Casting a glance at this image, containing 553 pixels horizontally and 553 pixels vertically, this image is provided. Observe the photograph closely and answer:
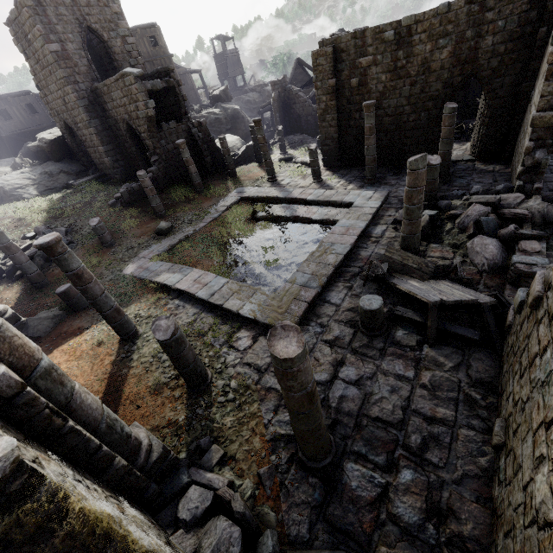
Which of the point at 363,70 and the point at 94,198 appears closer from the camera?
the point at 363,70

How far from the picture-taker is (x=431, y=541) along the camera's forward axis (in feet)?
13.5

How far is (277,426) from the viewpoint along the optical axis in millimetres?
6004

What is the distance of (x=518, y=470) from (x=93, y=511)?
4848 mm

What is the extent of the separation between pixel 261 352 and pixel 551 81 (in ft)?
39.9

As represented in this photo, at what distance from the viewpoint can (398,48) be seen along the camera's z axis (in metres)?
13.8

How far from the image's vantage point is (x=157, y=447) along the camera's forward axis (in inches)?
191

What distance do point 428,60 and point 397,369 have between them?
15274 millimetres

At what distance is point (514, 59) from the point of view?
39.3 ft

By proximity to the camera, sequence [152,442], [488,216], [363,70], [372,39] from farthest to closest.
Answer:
[363,70] > [372,39] > [488,216] > [152,442]

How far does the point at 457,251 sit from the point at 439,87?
33.1ft

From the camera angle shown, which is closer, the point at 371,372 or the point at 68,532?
the point at 68,532

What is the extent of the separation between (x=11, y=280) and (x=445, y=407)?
58.4ft

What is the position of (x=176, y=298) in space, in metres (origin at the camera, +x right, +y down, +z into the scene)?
(-3.77, 0.83, 10.45)

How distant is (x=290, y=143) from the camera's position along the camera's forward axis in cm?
2677

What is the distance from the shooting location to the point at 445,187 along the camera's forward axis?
13156mm

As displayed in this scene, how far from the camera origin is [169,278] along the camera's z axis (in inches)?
438

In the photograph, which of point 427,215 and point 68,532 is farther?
point 427,215

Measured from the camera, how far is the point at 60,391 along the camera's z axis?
347cm

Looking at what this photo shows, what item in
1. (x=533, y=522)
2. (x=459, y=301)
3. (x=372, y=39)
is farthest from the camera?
(x=372, y=39)

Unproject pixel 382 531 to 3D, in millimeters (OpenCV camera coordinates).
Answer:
(1652, 3986, 4316)

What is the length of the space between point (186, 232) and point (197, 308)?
21.4ft

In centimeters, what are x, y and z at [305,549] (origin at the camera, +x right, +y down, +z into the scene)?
(46, 429, 435)
